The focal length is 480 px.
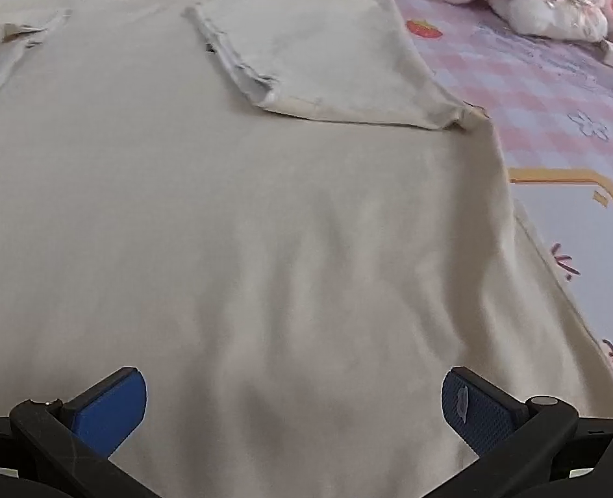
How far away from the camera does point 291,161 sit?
0.853 ft

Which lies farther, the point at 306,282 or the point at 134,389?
the point at 306,282

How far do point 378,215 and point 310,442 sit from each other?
12.1 centimetres

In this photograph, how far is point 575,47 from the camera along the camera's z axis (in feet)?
1.57

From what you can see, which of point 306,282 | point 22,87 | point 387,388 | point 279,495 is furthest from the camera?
point 22,87

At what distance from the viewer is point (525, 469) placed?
0.07 m

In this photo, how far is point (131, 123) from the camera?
265mm

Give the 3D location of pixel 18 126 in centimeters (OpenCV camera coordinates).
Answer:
(-17.6, -7.6, 25.3)

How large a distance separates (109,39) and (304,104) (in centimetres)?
17.4

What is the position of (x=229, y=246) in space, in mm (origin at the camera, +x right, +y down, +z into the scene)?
(-35, -1, 217)

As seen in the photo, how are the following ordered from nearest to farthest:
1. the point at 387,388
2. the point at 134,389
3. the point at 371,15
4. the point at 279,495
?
the point at 134,389, the point at 279,495, the point at 387,388, the point at 371,15

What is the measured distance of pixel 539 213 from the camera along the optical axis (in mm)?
268

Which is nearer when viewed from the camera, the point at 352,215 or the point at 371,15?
the point at 352,215

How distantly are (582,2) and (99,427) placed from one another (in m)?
0.58

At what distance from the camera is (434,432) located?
17.3cm

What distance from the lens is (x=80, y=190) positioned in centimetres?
22.7

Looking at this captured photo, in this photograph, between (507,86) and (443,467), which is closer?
(443,467)

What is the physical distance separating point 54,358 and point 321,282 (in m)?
0.12

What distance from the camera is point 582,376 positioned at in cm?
19.6

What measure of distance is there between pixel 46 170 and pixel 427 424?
0.23 m

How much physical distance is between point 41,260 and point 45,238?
0.042 feet

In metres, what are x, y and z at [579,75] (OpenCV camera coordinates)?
(0.285, -0.180, 0.424)

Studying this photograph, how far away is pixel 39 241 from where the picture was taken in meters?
0.20
